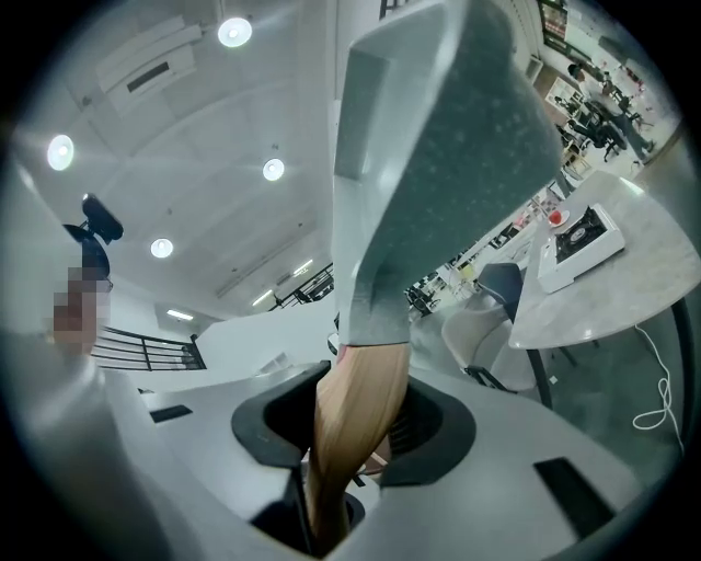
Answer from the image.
The scene depth at the spot at pixel (x=248, y=262) is 4.97 m.
Looking at the spot at pixel (x=296, y=209) and the spot at pixel (x=241, y=164), the one further back is the spot at pixel (x=296, y=209).
The depth of the spot at pixel (x=328, y=181) is 4.67 m.
In this photo, of the spot at pixel (x=475, y=371) and the spot at pixel (x=221, y=198), the one closer to the camera is the spot at pixel (x=475, y=371).
Relative to the camera, the spot at pixel (x=262, y=144) sits at a depth of 2.79 m.
The distance from the spot at pixel (x=296, y=209) to the spot at pixel (x=221, y=198) is 2.22 m.
